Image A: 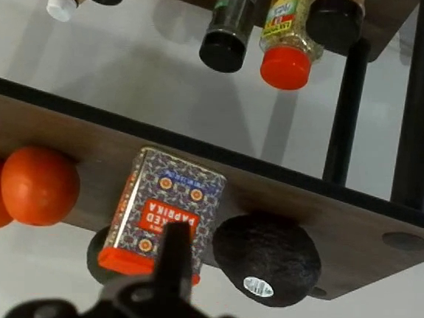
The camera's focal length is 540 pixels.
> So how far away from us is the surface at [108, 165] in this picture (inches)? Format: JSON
{"estimate_in": 17.3}
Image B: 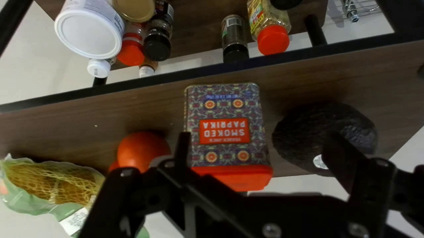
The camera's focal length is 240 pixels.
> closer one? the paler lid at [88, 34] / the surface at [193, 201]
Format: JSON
{"estimate": "surface at [193, 201]"}
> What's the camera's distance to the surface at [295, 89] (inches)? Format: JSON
{"estimate_in": 8.8}
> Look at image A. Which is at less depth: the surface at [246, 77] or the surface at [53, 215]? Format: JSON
{"estimate": "surface at [53, 215]"}
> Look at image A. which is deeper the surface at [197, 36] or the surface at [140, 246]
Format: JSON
{"estimate": "surface at [197, 36]"}
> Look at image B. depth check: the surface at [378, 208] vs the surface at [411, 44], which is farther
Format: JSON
{"estimate": "surface at [411, 44]"}
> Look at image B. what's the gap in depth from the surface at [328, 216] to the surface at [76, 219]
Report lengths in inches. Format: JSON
{"estimate_in": 11.5}
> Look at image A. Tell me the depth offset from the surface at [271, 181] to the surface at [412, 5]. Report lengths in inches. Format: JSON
{"estimate_in": 11.2}
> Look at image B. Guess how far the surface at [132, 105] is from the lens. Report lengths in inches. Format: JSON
{"estimate_in": 9.4}
